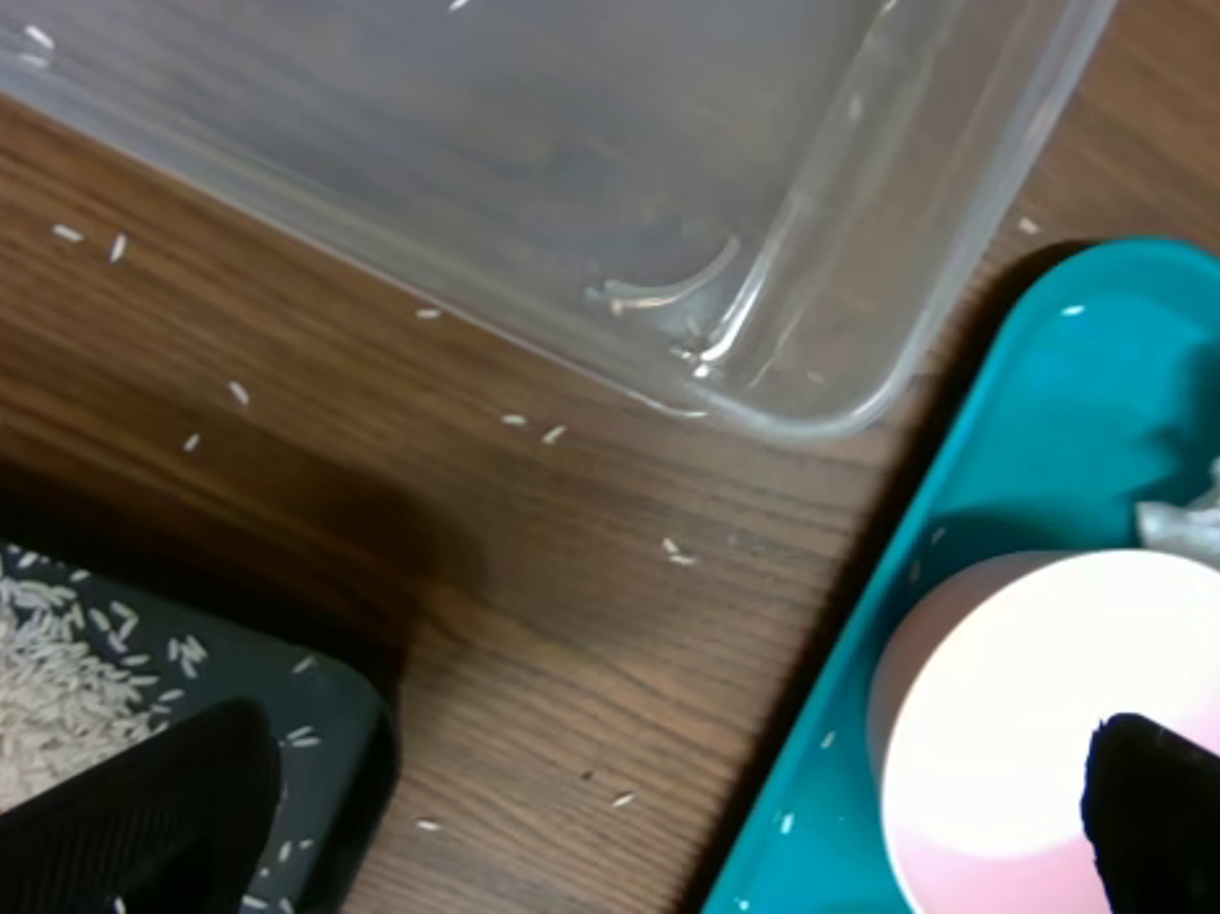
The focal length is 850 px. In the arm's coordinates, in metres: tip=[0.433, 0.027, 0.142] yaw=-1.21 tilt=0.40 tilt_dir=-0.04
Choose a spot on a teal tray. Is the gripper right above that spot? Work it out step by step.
Teal tray: pixel (1108, 406)
Where the gripper would land: (595, 518)
Offset right in the image: about 0.154 m
Offset up in the image: about 0.033 m
Image right, in the arm's axes = (cos(yaw), sin(yaw)) = (cos(-1.21), sin(-1.21)) = (0.353, -0.936)
Image up, in the arm's axes = (-sin(yaw), cos(yaw)) = (0.936, 0.353)
Move = offset right * image right + offset up * image up = 0.154 * (0.353, -0.936) + 0.033 * (0.936, 0.353) = (0.085, -0.132) m
Target = tip + move = (0.433, 0.027) + (0.085, -0.132) = (0.518, -0.105) m
Length of the move = sqrt(0.085^2 + (-0.132)^2) = 0.157 m
Lined up (within 0.02 m)? 0.157 >= 0.02, so no
